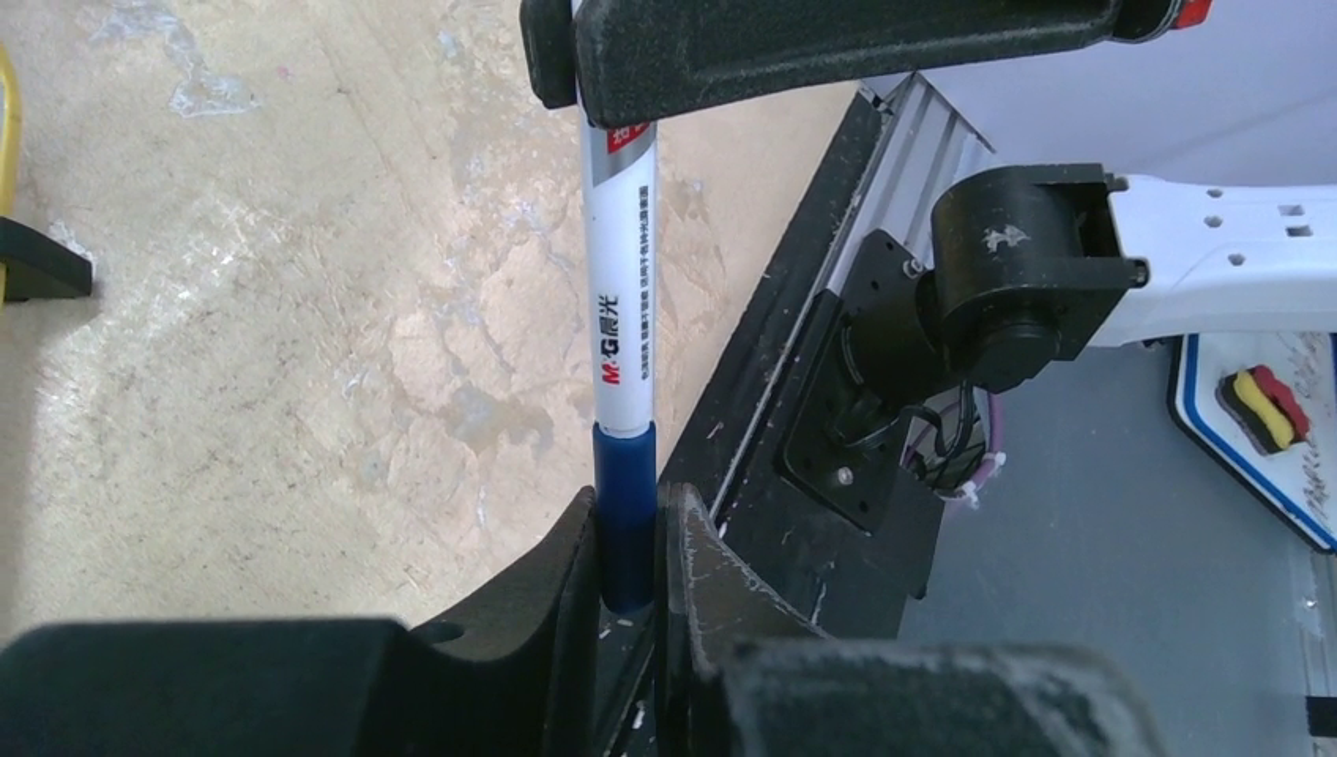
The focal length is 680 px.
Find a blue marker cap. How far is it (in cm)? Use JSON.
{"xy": [625, 456], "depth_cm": 11.5}
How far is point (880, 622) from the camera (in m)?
0.34
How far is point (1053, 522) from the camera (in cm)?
44.2
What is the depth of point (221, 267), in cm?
25.3
